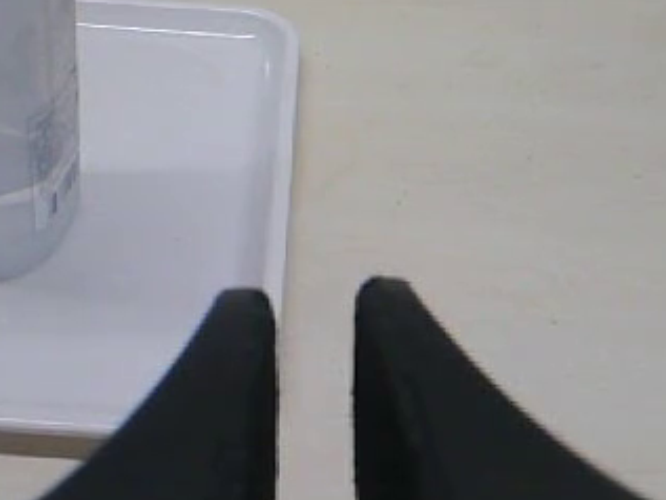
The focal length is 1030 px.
[INFO] depth to point column 97, row 158 (centimeters): 44.6
[INFO] depth to point column 274, row 206 (centimeters): 42.0
[INFO] depth to point column 175, row 438 (centimeters): 8.3
